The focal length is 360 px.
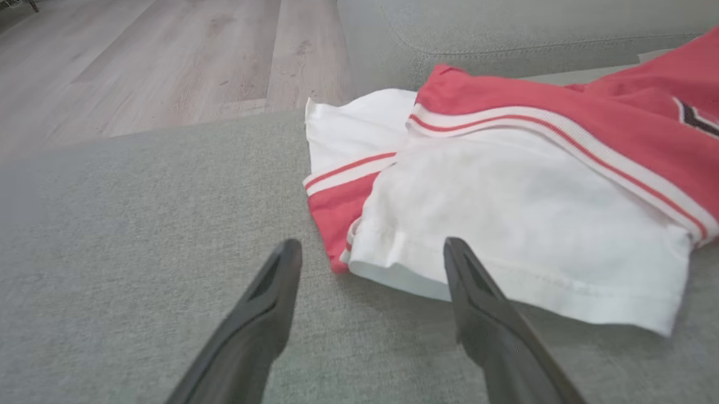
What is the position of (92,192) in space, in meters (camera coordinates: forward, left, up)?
(0.234, 0.171, 0.006)

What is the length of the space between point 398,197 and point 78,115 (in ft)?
4.417

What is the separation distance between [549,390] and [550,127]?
0.140 meters

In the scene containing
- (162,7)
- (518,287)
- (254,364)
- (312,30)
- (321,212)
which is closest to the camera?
(254,364)

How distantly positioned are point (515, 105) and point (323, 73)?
1112 mm

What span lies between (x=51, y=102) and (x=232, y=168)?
1.386 meters

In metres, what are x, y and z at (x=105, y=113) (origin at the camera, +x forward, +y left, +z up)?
(1.114, 0.769, 0.267)

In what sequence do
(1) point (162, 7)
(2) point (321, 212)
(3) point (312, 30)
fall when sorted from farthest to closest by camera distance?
(1) point (162, 7)
(3) point (312, 30)
(2) point (321, 212)

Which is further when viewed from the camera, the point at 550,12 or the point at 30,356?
the point at 550,12

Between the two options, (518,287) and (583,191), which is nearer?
(518,287)

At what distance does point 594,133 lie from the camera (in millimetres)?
166

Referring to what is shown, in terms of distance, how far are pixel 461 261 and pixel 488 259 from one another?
4.3 centimetres

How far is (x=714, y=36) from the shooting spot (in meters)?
0.244

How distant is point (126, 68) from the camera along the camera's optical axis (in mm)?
1359

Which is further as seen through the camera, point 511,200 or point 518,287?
point 511,200

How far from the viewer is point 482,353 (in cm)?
7.7

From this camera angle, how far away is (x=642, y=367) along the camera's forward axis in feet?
0.384

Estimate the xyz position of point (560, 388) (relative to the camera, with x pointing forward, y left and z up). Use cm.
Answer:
(5.8, -3.4, -3.2)

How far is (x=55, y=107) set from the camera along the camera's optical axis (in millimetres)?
1183

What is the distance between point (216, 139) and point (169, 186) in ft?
0.204

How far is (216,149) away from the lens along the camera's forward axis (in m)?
0.260

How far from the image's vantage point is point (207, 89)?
1178 mm

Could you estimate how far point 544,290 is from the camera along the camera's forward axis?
0.407 ft
